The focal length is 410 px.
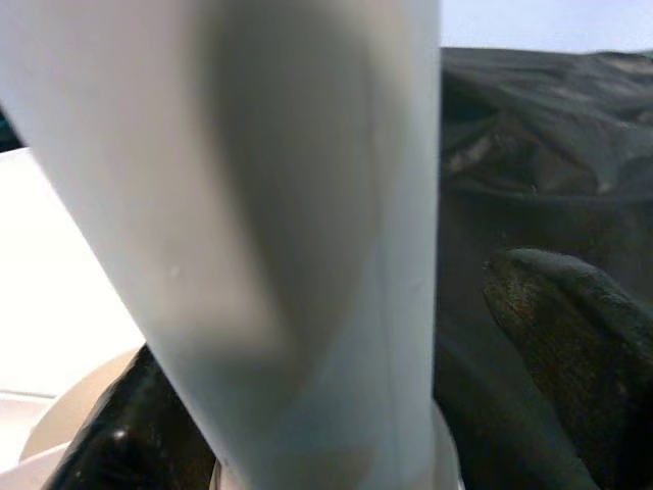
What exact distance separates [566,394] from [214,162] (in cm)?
7.4

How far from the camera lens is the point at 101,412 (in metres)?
0.06

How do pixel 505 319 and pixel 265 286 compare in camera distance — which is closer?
pixel 265 286

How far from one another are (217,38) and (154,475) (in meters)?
0.06

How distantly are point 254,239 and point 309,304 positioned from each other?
0.037 ft

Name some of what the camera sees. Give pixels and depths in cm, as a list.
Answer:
- white leg (286,236): 4.2 cm

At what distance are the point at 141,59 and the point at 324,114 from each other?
0.02 metres

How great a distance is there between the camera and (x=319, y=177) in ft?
0.14

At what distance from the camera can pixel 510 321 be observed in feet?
0.28

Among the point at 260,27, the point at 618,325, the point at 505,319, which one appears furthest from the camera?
the point at 505,319

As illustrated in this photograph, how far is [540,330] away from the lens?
3.02 inches

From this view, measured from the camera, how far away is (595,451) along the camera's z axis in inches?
2.65

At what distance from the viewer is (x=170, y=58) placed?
3.6 centimetres

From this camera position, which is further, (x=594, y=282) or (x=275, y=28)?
(x=594, y=282)

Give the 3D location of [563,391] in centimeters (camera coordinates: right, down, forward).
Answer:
(4.4, 2.8, 7.5)

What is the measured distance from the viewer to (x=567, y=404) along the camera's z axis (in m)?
0.08

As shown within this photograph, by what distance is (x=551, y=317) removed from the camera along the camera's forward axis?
2.91 inches

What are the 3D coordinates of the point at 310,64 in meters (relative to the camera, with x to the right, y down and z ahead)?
(-0.002, -0.017, 0.041)
